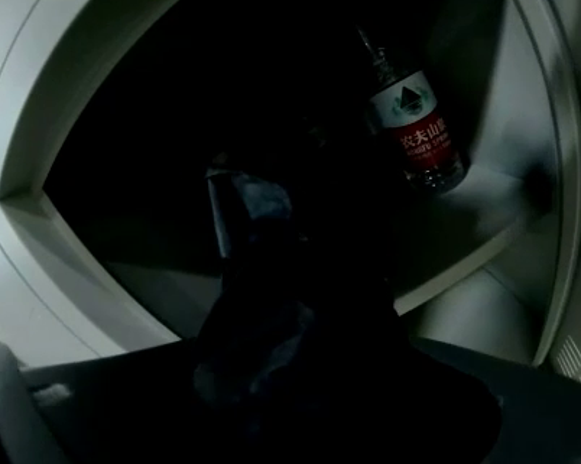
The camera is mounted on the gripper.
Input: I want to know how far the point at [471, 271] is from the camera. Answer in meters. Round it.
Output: 0.14 meters
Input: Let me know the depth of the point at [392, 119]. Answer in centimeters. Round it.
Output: 17 centimeters
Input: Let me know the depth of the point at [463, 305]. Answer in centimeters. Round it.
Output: 27 centimeters
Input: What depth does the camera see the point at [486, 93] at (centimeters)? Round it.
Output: 12 centimeters
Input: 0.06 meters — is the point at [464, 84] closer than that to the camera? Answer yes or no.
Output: no
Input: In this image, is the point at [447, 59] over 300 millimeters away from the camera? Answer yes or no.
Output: no
